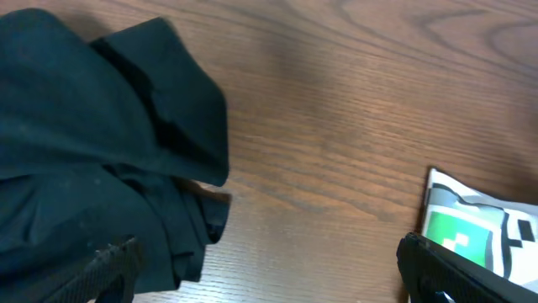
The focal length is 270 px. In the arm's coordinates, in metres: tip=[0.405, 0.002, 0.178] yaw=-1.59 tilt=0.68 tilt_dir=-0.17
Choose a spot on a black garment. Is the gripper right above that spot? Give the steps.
Black garment: pixel (113, 106)
Spot straight below the gripper: (246, 223)
Offset right in the image ≈ -0.118 m
Offset up in the image ≈ 0.097 m
Image right, in the arm's axes = (cos(yaw), sin(yaw)) = (cos(-1.59), sin(-1.59)) = (-0.019, -1.000)
Image up, in the arm's axes = (-sin(yaw), cos(yaw)) = (1.000, -0.019)
Move = offset right · image right + offset up · image up = -0.118 · (-0.019, -1.000) + 0.097 · (1.000, -0.019) = (0.099, 0.116) m
Target = tip + move = (0.405, 0.002) + (0.099, 0.116) = (0.504, 0.118) m
Distance to move = √(0.099² + 0.116²) = 0.153 m
Lined up (within 0.02 m)? 0.153 ≥ 0.02, so no
